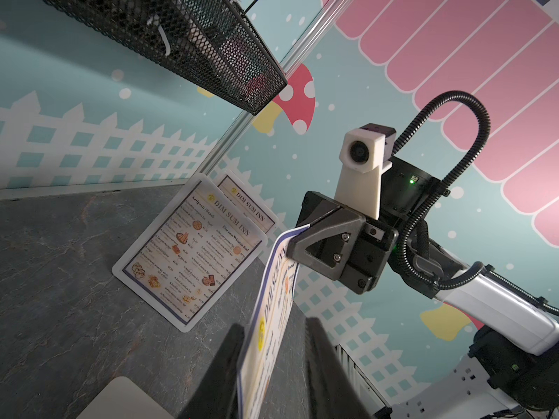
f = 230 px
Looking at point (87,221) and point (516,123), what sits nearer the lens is point (87,221).
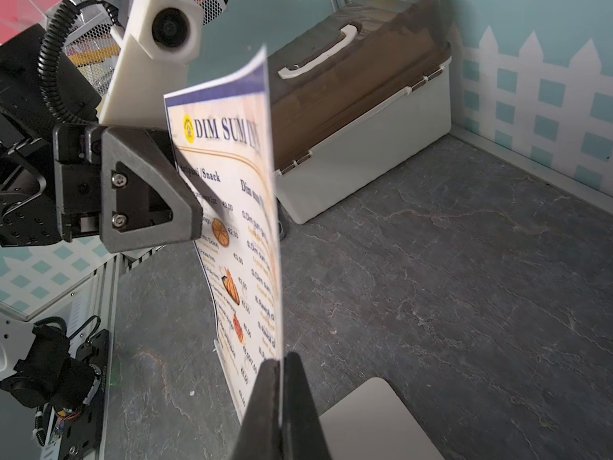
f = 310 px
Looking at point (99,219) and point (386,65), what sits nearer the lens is point (99,219).
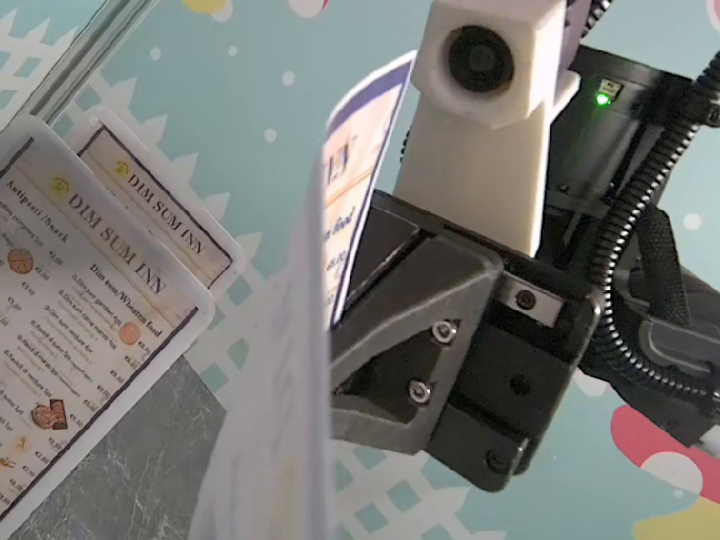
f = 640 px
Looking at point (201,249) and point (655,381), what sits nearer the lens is point (655,381).
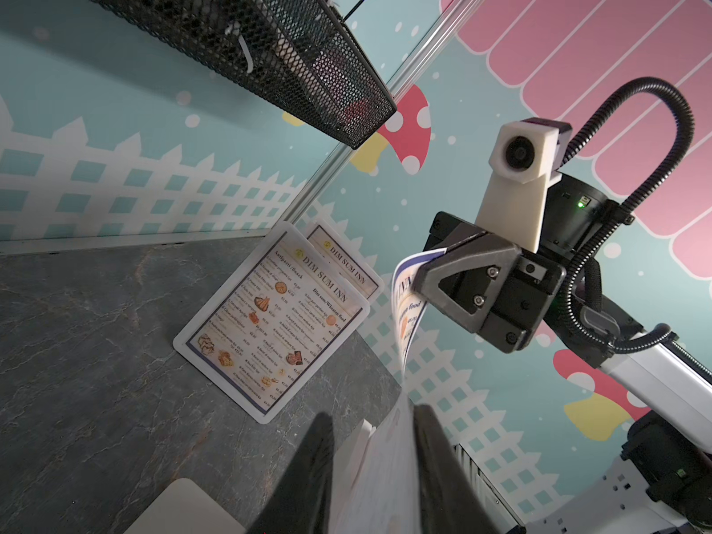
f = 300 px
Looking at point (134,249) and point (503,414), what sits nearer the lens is point (134,249).
